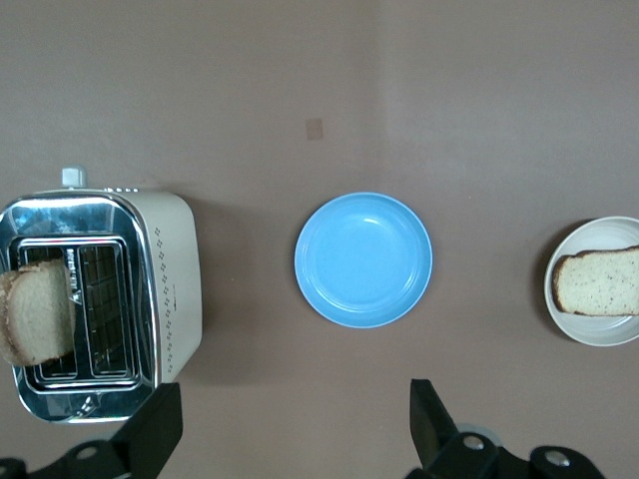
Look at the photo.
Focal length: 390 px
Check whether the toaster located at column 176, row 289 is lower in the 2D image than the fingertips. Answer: No.
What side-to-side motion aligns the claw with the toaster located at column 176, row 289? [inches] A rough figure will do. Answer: It comes to 6 inches to the left.
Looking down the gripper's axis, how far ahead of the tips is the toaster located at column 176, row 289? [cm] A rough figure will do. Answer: Approximately 29 centimetres.
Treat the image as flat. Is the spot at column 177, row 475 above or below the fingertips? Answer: The spot at column 177, row 475 appears below the fingertips in the image.
